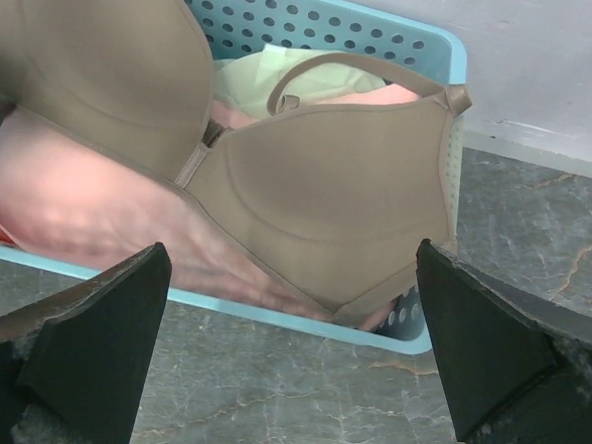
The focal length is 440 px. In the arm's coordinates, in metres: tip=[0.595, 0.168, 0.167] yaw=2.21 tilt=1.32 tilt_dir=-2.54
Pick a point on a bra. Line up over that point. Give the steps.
Bra: at (318, 184)
Where the gripper would land: (259, 322)
Gap right in the picture ≈ 0.027 m
Gap up in the picture ≈ 0.068 m
Picture right, in the arm's axes = (cos(yaw), sin(yaw)) = (cos(2.21), sin(2.21)) = (-0.597, 0.803)
Picture up, in the arm's axes = (-sin(yaw), cos(yaw)) = (-0.803, -0.597)
Move = gap right × picture right + gap up × picture up = 0.027 × (-0.597, 0.803) + 0.068 × (-0.803, -0.597) = (-0.071, -0.019) m
New position = tip + move = (0.595, 0.168) + (-0.071, -0.019) = (0.524, 0.149) m
Distance to move = √((-0.071)² + (-0.019)²) = 0.073 m
Lined up before moving (within 0.02 m)? 0.073 ≥ 0.02, so no
